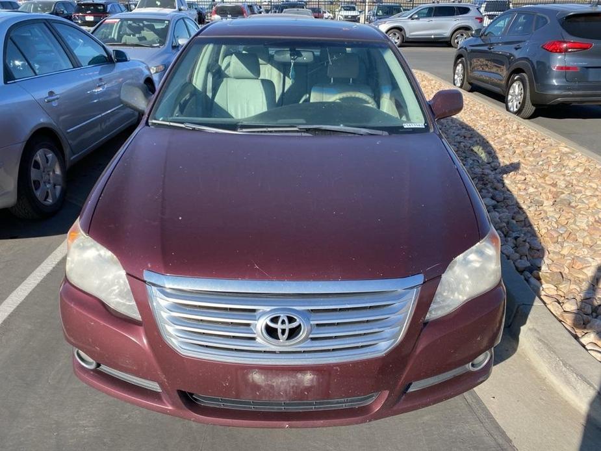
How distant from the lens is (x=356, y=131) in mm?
3291

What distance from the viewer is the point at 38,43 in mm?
5109

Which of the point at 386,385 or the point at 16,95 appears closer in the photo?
the point at 386,385

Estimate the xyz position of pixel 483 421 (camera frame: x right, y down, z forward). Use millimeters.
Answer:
(908, 974, 2688)

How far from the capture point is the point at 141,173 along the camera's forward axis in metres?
2.76

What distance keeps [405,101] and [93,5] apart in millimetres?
20432

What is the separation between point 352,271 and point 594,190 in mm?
4449

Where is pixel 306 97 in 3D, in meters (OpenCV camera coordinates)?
(0.04, -0.88, 3.71)

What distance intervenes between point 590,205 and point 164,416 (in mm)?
4441

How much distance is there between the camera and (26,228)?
4797 millimetres

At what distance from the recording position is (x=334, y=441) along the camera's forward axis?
2.54 metres

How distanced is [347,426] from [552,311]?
1.78 meters

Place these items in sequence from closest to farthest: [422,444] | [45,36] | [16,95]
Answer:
[422,444] → [16,95] → [45,36]

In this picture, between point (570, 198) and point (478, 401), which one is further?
point (570, 198)

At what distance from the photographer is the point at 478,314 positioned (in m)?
2.27

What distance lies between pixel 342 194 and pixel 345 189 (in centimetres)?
6

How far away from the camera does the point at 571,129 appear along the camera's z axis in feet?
27.3

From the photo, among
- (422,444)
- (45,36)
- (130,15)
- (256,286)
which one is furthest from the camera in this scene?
(130,15)

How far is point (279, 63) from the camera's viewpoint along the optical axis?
153 inches

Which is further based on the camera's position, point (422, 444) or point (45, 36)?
point (45, 36)

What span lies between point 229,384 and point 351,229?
0.81m

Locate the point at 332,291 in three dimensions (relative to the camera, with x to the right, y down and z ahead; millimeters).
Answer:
(123, 250, 2049)

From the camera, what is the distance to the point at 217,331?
206 cm
